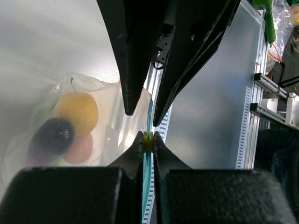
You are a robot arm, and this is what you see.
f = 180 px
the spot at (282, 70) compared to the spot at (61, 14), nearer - the spot at (61, 14)
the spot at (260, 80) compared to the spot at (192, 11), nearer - the spot at (192, 11)
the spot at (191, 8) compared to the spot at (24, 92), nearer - the spot at (191, 8)
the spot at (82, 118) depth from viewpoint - 34.3 centimeters
